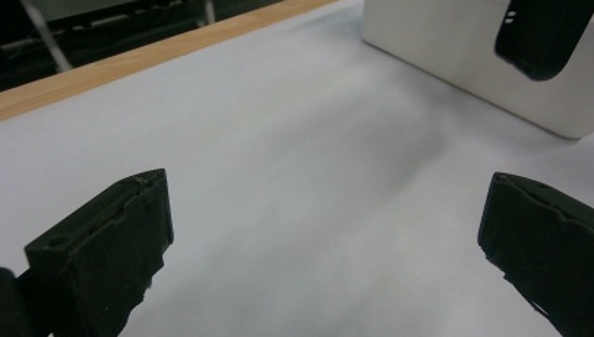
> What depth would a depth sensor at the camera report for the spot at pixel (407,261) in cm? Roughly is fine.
20
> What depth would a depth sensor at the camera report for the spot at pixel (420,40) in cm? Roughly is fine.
34
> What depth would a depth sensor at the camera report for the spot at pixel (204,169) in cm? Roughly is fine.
25
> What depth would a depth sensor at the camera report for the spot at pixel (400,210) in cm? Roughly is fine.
23
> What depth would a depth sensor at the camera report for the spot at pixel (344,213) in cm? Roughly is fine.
23
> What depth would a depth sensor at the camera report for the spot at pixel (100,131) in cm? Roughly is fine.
28
